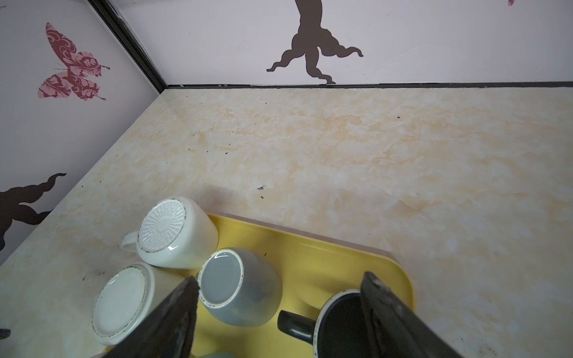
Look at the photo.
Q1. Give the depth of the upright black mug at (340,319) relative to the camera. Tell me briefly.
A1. It's about 169 mm away.

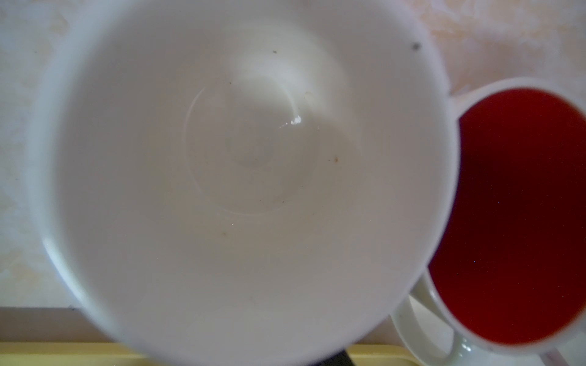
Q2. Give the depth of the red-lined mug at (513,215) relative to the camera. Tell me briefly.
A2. It's about 98 mm away.

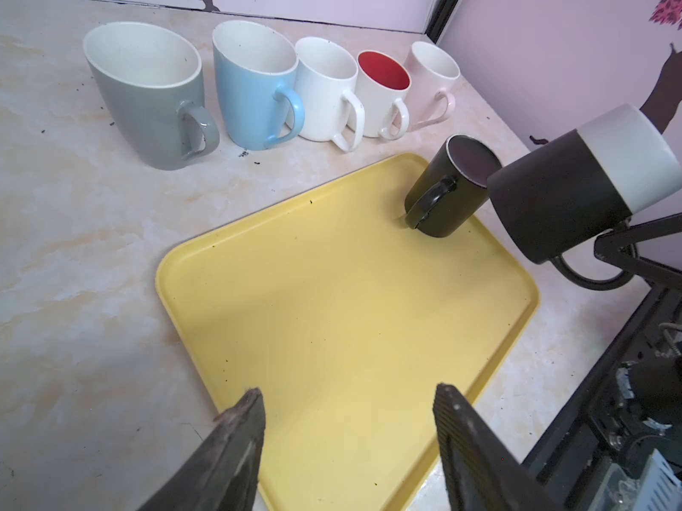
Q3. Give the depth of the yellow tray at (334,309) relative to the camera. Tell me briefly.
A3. It's about 289 mm away.

